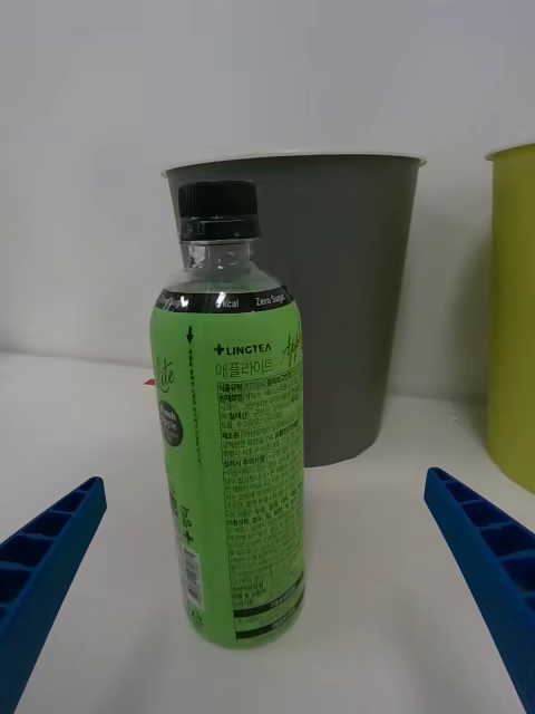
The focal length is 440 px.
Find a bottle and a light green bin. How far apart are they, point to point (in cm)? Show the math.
Bottle: at (229, 446), depth: about 16.9 cm
Light green bin: at (514, 314), depth: about 29.0 cm
Gap across the image: about 19.1 cm
Depth gap = 29.0 - 16.9 = 12.1 cm
Straight-line distance = sqrt(gap across the image^2 + depth gap^2) = sqrt(19.1^2 + 12.1^2) = 22.6 cm
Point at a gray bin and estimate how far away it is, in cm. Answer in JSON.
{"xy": [347, 302], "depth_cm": 30.7}
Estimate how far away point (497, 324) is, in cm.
31.2
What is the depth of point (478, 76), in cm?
36.9
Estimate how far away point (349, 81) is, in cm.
40.1
